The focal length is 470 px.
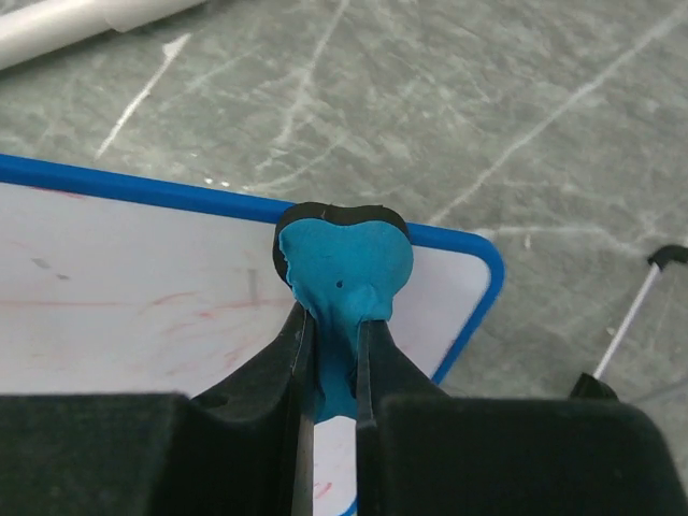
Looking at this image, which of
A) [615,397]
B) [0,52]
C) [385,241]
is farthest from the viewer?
[0,52]

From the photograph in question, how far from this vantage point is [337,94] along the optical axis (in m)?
0.302

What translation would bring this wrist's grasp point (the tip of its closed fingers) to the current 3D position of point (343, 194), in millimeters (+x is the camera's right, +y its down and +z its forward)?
(0, -59, 149)

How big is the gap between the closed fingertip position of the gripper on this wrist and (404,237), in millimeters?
38

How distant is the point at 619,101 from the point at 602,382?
0.182 metres

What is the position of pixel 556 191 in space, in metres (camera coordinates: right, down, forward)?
(0.137, -0.043, 0.295)

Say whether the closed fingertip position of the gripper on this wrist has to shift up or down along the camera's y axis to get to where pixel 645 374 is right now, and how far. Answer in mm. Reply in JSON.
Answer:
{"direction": "down", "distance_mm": 56}

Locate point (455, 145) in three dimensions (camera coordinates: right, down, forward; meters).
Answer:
(0.072, -0.073, 0.298)

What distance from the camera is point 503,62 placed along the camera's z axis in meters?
0.301

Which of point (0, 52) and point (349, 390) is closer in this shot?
point (349, 390)

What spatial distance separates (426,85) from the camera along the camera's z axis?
0.301 meters

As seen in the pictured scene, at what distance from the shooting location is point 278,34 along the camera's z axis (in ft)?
1.002

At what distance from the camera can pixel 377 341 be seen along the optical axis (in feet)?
0.362

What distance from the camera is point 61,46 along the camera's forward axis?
0.297 m

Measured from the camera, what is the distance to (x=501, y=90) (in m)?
0.300

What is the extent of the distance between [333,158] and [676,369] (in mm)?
257

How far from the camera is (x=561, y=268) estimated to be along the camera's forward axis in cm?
29.2

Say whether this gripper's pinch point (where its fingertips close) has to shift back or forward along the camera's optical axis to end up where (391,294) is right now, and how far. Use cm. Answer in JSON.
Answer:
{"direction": "back", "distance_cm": 2.2}

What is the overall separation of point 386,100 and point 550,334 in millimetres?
183

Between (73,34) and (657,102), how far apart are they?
37.5cm

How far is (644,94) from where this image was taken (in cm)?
29.7

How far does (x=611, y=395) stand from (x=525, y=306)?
69 millimetres

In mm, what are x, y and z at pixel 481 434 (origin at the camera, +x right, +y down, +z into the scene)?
(10, 13, 33)

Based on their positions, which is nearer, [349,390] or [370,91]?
[349,390]

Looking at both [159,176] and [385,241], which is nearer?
[385,241]

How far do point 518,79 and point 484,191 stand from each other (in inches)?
3.10

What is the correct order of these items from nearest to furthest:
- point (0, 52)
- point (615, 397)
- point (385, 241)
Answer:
point (385, 241) < point (615, 397) < point (0, 52)
